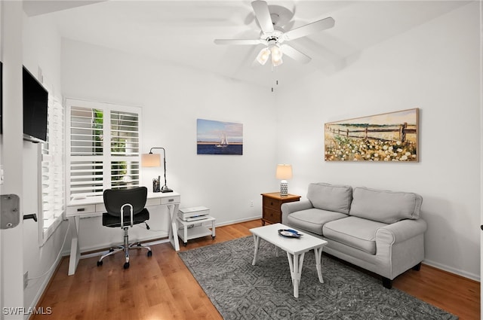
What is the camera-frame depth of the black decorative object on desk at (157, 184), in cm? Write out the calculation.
Edges: (158, 176), (158, 192)
Physical size parallel to the image plane ~ 24.0 cm
Apparent size = 192 - 176 = 16 px
Focal length ~ 230 px
Distance from the camera = focal length * physical size / apparent size = 230 * 24.0 / 16 = 345.0 cm
